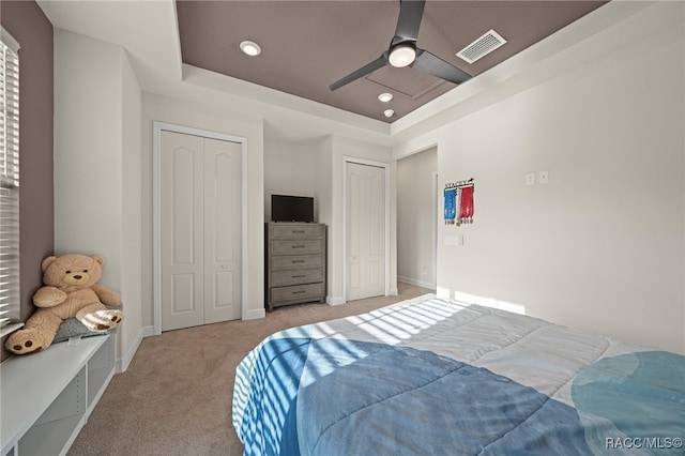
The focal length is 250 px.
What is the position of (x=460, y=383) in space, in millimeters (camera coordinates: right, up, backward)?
(414, -545, -889)

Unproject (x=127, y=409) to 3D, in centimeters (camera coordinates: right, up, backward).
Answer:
(-136, -115, -161)

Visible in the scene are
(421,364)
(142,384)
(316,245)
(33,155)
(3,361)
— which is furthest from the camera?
(316,245)

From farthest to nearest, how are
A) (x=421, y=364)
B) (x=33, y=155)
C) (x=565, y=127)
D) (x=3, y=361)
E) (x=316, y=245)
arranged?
(x=316, y=245)
(x=565, y=127)
(x=33, y=155)
(x=3, y=361)
(x=421, y=364)

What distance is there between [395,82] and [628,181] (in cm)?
226

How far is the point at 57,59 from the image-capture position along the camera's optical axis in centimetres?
182

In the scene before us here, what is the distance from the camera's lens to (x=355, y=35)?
2166mm

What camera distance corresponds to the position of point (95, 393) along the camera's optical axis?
5.54 ft

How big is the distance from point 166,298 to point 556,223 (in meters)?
4.09

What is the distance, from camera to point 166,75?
2426 mm

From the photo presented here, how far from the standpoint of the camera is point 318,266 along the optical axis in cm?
393

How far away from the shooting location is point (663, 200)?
186 centimetres

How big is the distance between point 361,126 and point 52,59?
3018 mm

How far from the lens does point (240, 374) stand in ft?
4.54

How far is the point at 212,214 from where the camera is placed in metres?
3.10

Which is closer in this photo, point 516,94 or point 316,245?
point 516,94

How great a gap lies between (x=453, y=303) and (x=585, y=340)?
736mm

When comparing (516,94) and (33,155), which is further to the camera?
(516,94)

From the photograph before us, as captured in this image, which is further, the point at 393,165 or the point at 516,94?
the point at 393,165

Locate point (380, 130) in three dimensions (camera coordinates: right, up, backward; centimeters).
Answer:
(58, 150, -388)

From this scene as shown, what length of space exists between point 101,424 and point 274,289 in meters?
2.17

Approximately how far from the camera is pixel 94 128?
6.26ft

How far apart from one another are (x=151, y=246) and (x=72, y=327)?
1311 mm
